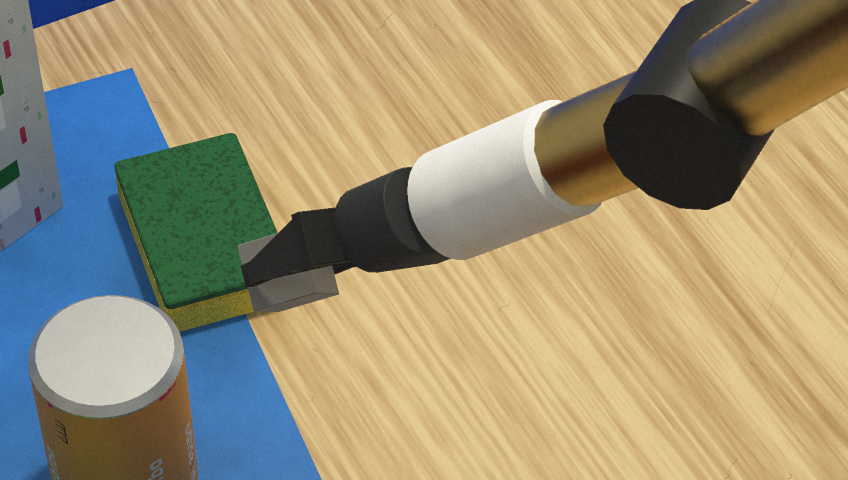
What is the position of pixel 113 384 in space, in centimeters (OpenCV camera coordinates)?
(-14.6, 6.8, 104.3)

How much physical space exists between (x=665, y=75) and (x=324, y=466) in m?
0.415

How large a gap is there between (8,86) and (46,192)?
0.307 ft

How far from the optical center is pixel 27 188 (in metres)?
1.226

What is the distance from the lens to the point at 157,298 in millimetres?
1210

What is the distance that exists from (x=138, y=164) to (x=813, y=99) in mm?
565

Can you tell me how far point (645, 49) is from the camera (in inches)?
53.17

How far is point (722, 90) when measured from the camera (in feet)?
2.567

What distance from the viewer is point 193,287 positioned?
46.79 inches

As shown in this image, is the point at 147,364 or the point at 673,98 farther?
the point at 147,364

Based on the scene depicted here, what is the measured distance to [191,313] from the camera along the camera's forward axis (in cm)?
119.3

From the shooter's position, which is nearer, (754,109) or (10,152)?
(754,109)

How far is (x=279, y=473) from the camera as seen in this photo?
1144 mm

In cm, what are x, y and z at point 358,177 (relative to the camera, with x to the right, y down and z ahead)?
(-3.8, -3.6, 128.0)

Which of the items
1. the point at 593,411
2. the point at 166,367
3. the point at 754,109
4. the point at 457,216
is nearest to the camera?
the point at 754,109

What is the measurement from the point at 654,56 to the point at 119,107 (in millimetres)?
564

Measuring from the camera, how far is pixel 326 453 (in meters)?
1.153

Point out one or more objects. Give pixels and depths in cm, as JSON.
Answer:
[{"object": "can", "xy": [113, 392], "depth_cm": 104.0}]
